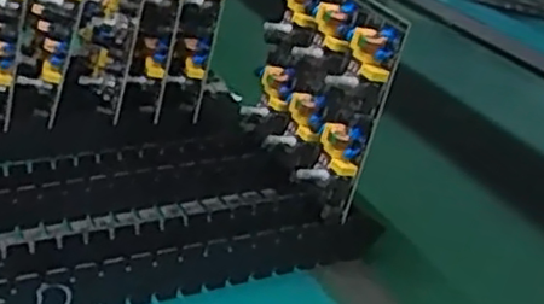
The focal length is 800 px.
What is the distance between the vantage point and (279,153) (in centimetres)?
55.9

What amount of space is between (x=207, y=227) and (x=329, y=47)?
13.7cm

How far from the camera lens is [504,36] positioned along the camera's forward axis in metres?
1.034

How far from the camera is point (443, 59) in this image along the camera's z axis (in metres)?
0.944

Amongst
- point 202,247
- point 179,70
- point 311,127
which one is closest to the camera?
point 202,247

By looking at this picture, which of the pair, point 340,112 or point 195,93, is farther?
point 195,93

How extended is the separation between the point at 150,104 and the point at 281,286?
0.197 meters

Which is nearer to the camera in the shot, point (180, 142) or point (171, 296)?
point (171, 296)

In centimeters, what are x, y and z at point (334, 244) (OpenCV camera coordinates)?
(3.9, 5.8, 50.4)

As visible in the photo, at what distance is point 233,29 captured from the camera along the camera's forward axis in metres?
1.007

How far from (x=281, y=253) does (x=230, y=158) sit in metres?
0.097

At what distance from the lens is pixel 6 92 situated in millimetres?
584

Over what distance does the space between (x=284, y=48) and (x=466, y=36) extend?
1.718 feet

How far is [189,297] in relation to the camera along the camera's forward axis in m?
0.473

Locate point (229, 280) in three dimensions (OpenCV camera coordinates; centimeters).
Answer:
(-2.6, 7.8, 48.5)

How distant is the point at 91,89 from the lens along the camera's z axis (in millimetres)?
617

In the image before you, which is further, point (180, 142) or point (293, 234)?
point (180, 142)

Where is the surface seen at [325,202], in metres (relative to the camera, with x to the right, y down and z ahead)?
(0.034, 0.032, 0.511)

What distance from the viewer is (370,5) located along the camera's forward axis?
48.1 cm

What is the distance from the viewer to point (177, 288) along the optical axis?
47.7 cm

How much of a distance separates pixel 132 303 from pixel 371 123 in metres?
0.175

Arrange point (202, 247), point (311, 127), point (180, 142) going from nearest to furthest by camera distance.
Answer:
point (202, 247), point (311, 127), point (180, 142)

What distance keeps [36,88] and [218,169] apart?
0.151m
